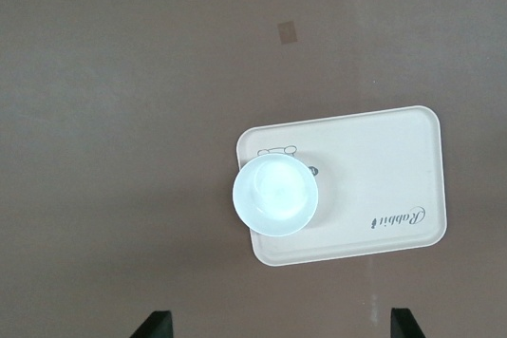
How far is the white bowl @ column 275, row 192 from the end effector fingertips?
A: 10 cm B: 39 cm C: 20 cm
B
